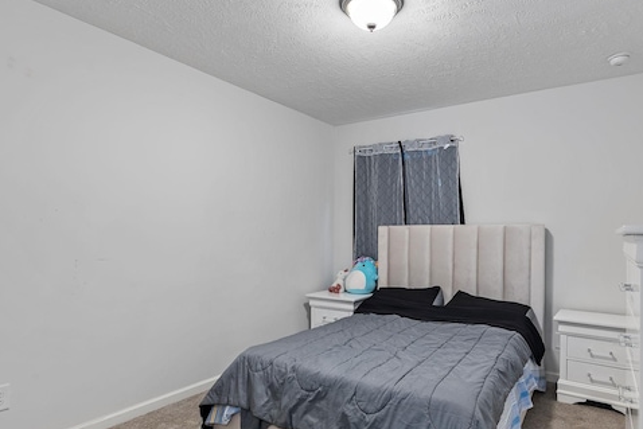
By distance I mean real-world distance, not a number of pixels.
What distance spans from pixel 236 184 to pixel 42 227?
4.56 ft

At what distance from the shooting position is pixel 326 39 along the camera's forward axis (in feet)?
8.36

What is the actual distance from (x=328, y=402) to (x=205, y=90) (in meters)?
2.44

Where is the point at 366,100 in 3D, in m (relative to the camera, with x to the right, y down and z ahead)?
(0.41, -1.02, 3.62)

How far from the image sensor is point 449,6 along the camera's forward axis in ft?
6.95

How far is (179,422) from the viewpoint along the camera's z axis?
2.52 meters

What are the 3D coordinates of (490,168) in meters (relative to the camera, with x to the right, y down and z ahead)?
(1.50, -0.40, 3.47)

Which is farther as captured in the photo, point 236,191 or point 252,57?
point 236,191

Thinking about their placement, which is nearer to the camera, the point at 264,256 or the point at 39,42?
the point at 39,42

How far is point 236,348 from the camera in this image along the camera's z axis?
130 inches

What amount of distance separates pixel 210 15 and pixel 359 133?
7.32 ft

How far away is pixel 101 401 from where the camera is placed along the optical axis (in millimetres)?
2478

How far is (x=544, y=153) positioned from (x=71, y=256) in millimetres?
3452

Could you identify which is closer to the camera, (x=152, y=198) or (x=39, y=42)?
(x=39, y=42)

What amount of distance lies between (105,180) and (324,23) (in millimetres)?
1617

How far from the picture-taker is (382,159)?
13.3 feet

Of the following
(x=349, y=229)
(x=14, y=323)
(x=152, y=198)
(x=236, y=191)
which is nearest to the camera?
(x=14, y=323)

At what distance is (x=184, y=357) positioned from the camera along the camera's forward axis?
9.65 ft

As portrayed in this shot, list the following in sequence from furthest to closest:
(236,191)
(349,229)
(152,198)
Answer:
(349,229), (236,191), (152,198)

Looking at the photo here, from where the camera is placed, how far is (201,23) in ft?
8.00

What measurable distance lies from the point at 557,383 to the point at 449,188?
1799 millimetres

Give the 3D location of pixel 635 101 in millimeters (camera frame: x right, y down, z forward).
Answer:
(2333, -837, 2848)

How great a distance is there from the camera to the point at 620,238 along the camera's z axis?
2826 millimetres
